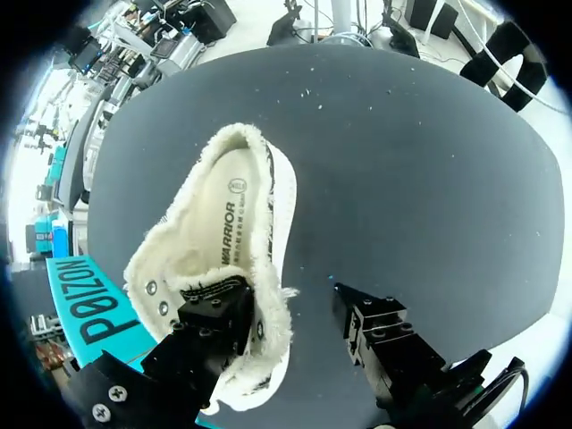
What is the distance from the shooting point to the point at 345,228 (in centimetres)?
14.9

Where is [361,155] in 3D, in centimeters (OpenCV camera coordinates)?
(6.0, -5.5, 14.8)

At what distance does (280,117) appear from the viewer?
16.4cm

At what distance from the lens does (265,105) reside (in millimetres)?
169

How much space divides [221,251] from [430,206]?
0.175 metres

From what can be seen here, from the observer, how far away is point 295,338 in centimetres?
15.3

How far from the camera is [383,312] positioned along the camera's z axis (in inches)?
2.93

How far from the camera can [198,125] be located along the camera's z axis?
0.612 ft

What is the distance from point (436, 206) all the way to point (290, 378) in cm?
22.8

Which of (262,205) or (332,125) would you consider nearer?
(262,205)

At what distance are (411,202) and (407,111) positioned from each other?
0.306ft

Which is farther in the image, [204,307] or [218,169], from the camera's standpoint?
[218,169]

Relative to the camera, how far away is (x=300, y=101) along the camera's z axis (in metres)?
0.161

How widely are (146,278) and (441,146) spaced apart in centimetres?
25.7

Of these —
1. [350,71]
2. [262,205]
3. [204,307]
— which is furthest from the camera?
[350,71]

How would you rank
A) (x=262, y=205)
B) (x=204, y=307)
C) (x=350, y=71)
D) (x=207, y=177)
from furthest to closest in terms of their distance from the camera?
(x=350, y=71) > (x=207, y=177) > (x=262, y=205) > (x=204, y=307)

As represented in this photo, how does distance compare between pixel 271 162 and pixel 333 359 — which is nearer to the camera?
pixel 271 162

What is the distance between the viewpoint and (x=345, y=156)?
15.0 cm

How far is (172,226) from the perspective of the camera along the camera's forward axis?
0.335 ft

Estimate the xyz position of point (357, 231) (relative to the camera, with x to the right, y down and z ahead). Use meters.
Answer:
(0.054, 0.009, 0.146)

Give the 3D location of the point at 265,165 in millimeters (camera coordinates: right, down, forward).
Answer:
(-16, -33, 112)

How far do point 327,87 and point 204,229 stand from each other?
6.93 inches

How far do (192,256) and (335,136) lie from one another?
0.490ft
